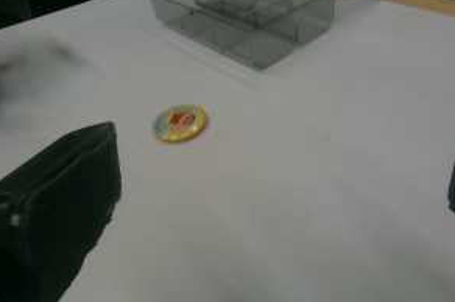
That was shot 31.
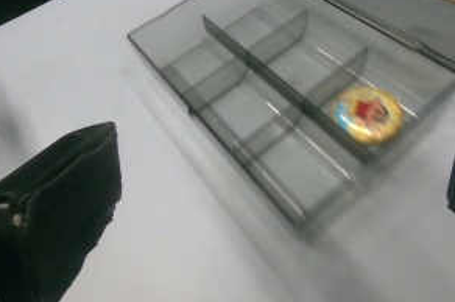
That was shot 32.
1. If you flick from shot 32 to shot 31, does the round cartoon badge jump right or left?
Left
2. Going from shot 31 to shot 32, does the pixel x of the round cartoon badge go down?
No
